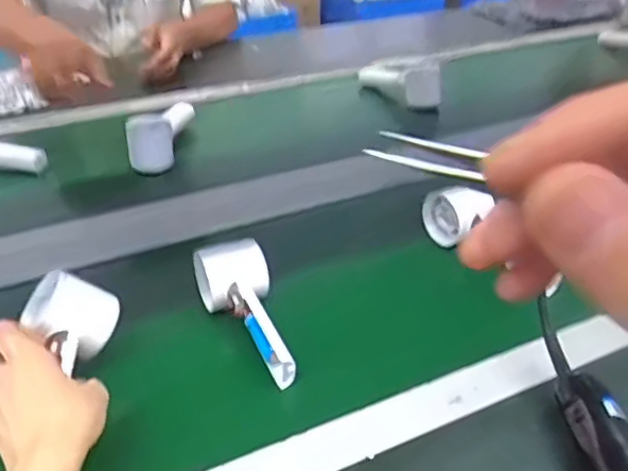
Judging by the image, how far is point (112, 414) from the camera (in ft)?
1.704

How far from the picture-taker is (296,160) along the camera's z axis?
3.760 ft

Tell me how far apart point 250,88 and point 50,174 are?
1.154 ft

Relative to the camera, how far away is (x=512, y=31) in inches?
55.81

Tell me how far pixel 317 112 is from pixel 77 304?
27.36 inches

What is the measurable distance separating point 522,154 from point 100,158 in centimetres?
108.9

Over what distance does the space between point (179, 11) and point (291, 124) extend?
0.395 metres

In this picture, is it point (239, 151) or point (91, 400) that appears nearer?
point (91, 400)

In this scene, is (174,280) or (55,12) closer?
(174,280)

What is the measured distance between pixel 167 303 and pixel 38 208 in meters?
0.315

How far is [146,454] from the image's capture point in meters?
0.497

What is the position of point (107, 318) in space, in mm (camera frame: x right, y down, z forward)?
(-168, 68, 513)

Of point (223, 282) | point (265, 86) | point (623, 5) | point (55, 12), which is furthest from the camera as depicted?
point (623, 5)

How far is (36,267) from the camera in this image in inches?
26.55

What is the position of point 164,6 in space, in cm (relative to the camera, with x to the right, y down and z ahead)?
(-30.5, -46.8, 128.7)

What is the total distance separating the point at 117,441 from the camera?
503 millimetres

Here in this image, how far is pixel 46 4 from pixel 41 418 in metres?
1.001

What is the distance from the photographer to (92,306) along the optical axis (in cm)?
50.7

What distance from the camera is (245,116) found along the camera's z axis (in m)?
1.135

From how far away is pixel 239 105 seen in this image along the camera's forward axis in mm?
1130

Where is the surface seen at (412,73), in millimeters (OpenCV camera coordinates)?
(148, -245, 952)

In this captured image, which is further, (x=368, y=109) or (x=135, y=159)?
(x=368, y=109)

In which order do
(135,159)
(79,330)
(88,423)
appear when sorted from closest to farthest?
(88,423), (79,330), (135,159)
